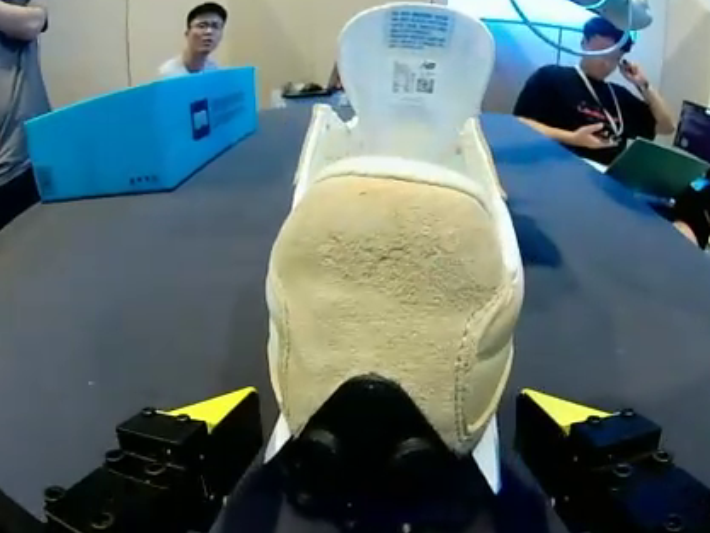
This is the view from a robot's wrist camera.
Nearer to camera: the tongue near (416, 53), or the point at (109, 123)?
the tongue near (416, 53)
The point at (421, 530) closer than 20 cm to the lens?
yes
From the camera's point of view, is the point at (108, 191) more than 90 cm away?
no
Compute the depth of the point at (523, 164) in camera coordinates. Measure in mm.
489 mm
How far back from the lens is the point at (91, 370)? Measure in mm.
169 mm
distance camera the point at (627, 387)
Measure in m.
0.15 m
